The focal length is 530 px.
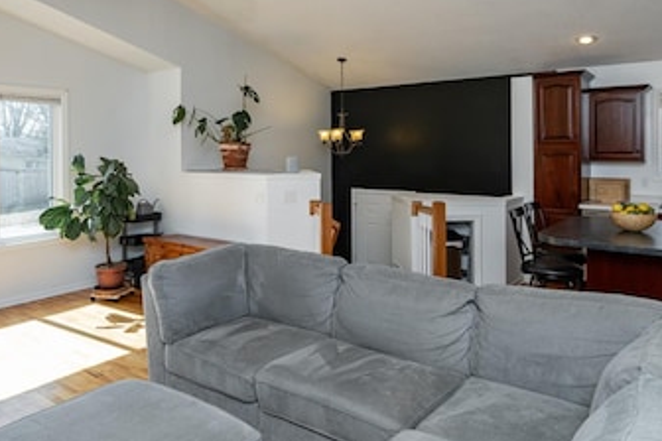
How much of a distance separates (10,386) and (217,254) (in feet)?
5.05

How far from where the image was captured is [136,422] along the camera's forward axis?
6.42 feet

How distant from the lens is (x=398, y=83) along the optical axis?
6.97 metres

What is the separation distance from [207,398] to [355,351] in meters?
0.77

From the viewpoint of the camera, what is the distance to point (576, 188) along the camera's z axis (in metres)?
5.76

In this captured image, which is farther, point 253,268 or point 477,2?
point 477,2

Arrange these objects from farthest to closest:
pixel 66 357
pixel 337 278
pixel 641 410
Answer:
pixel 66 357 > pixel 337 278 > pixel 641 410

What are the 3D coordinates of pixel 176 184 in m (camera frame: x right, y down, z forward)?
(-1.68, -0.40, 5.52)

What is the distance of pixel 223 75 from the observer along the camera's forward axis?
227 inches

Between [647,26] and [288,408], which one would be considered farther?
[647,26]

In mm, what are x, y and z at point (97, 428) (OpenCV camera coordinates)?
(-834, 722, 1900)

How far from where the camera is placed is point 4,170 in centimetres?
468

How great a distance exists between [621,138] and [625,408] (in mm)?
5019

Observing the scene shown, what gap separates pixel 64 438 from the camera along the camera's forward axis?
1.82m

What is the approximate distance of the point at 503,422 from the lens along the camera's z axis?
2077mm

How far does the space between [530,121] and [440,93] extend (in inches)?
45.8

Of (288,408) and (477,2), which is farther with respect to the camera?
(477,2)

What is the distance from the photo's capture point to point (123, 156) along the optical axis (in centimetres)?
546

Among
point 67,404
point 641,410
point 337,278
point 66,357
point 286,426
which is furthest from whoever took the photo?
point 66,357

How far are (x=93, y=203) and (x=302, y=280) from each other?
282 centimetres

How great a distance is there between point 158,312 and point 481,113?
4859mm

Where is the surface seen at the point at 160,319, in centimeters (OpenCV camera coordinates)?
(-90, 51, 276)

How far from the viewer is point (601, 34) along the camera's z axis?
496 cm
